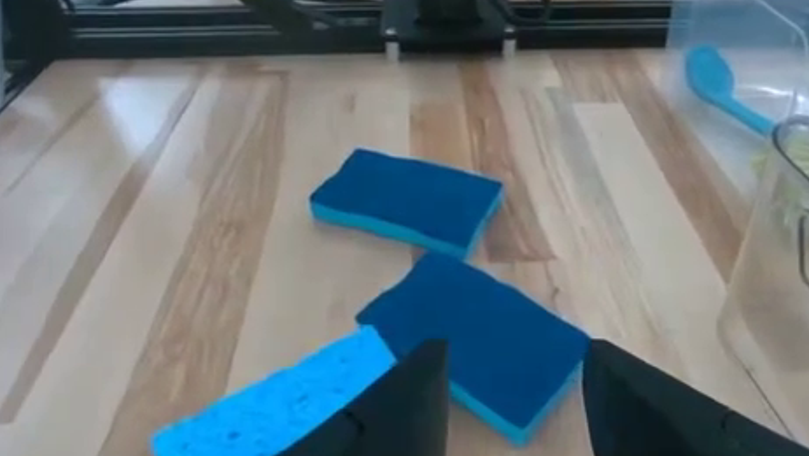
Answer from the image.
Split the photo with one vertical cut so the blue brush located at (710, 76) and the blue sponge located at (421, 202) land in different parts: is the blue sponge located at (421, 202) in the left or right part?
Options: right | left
left
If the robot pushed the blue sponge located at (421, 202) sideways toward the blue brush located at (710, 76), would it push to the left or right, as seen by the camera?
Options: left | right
right
